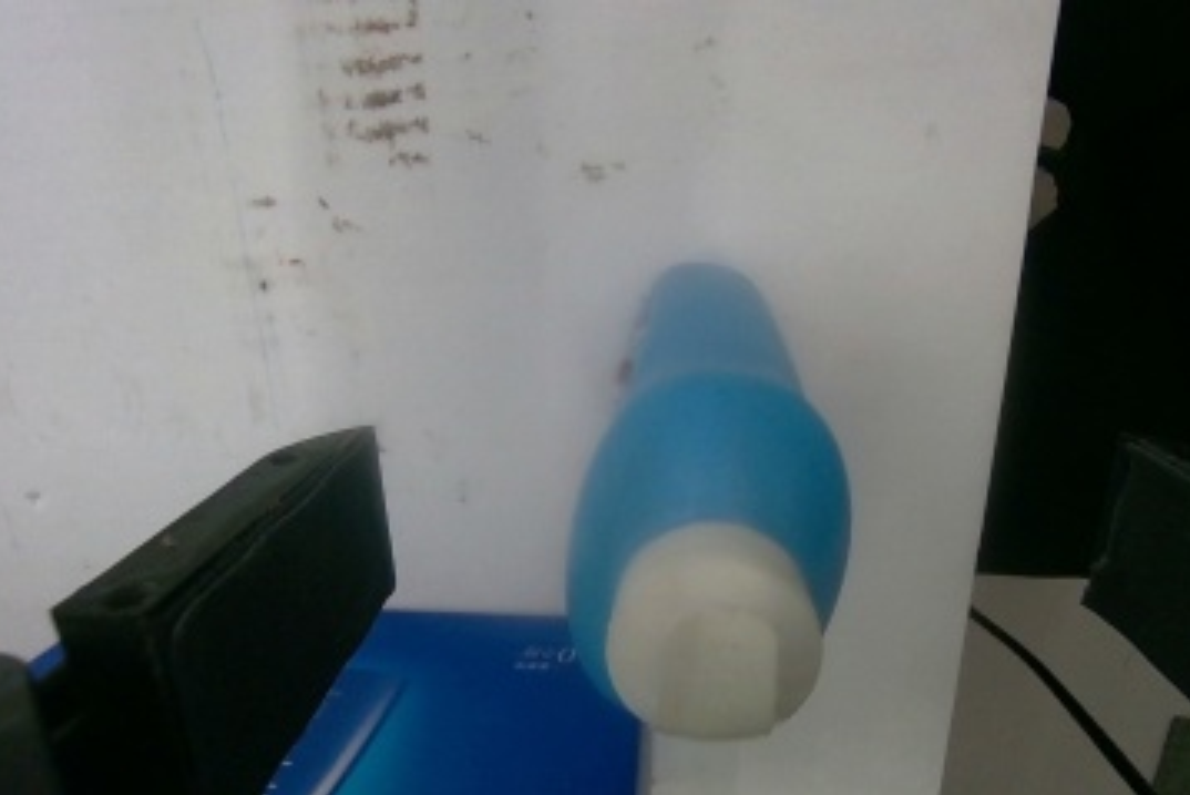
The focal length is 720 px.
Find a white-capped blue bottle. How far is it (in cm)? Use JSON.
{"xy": [713, 500], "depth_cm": 11.7}
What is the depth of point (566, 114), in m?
0.260
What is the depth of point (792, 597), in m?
0.107
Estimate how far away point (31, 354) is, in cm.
29.2
